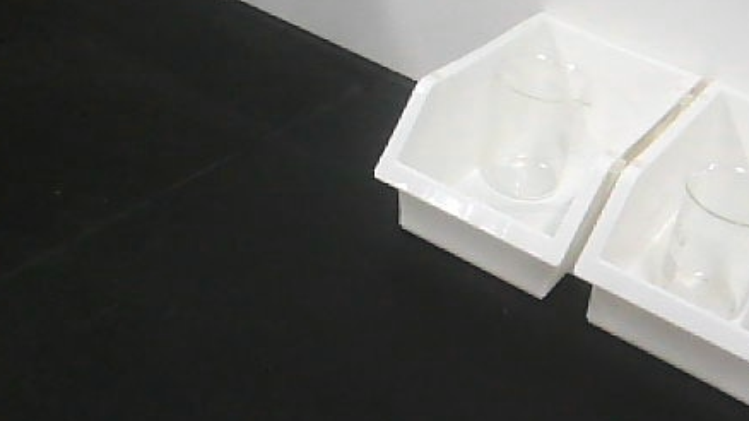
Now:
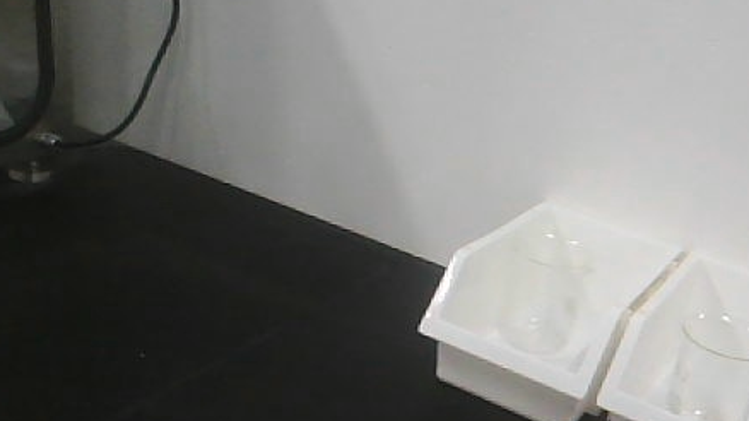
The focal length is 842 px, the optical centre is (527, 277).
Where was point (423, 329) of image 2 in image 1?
[379, 174]
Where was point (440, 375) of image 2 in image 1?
[403, 224]
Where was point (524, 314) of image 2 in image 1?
[509, 150]
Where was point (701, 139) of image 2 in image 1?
out of view
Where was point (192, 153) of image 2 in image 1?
out of view
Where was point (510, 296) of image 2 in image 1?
[492, 130]
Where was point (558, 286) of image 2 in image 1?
[550, 119]
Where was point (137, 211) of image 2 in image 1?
[73, 7]
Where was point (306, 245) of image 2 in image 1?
[268, 55]
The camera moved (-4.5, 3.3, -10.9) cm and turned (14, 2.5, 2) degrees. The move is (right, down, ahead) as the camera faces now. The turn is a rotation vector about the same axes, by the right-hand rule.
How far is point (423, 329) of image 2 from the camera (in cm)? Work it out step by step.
Same point in image 1: (379, 174)
Lens distortion: small
Without the rotation = (379, 174) rotated by (-14, -2.5, -2) degrees = (341, 387)
Parallax in x = 341 − 423 = -82 px
Pixels from centre = 341 − 527 = -186 px
Depth = (focal length × move right − pixels from centre × move ahead) / parallax = (842 × (-4.5) − (-186) × (-10.9)) / (-82) = (-3789 − 2027.4) / (-82) = -5816.4 / (-82) = 70.9 cm
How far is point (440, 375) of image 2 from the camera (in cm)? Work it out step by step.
Same point in image 1: (403, 224)
Lens distortion: small
Without the rotation = (403, 224) rotated by (-14, -2.5, -2) degrees = (365, 437)
Parallax in x = 365 − 440 = -75 px
Pixels from centre = 365 − 527 = -162 px
Depth = (focal length × move right − pixels from centre × move ahead) / parallax = (842 × (-4.5) − (-162) × (-10.9)) / (-75) = (-3789 − 1765.8) / (-75) = -5554.8 / (-75) = 74.1 cm
